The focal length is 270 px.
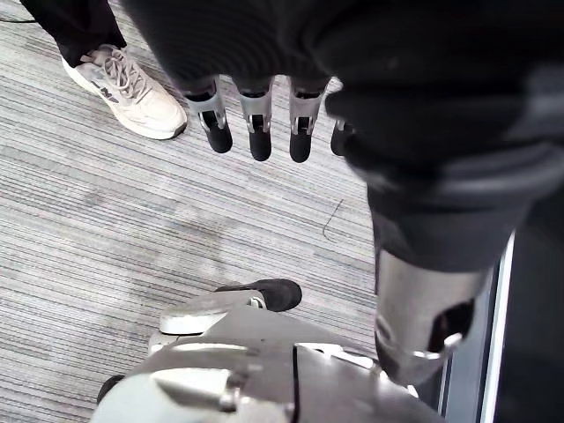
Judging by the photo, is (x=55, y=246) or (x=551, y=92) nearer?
(x=551, y=92)

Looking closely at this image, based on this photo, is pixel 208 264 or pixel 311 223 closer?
pixel 208 264

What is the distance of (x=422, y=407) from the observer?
12.0 centimetres

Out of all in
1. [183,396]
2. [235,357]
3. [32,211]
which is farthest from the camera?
[32,211]

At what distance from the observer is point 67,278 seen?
0.482 metres

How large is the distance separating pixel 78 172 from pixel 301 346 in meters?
0.573

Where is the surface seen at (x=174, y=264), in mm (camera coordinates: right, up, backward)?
(-226, -91, -528)

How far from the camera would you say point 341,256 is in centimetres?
60.7

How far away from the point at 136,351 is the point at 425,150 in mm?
589

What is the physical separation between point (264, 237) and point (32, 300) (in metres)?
0.426

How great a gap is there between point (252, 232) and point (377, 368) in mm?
454

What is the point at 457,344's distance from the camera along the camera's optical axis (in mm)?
79

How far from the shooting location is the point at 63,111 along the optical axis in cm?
53.0

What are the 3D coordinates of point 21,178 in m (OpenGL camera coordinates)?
(-0.497, 0.075, -0.493)

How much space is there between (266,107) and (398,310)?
120 mm

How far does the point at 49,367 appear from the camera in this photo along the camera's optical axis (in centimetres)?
45.3

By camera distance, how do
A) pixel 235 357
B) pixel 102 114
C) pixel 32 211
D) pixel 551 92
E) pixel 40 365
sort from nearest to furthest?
1. pixel 551 92
2. pixel 235 357
3. pixel 40 365
4. pixel 32 211
5. pixel 102 114

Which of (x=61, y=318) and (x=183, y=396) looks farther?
(x=61, y=318)

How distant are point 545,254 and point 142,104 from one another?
33.99 inches

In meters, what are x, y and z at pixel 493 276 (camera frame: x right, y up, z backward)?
(0.396, -0.111, -0.517)

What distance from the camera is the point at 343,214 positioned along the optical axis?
627mm

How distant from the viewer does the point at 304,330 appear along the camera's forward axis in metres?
0.196

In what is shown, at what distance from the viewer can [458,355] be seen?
484mm
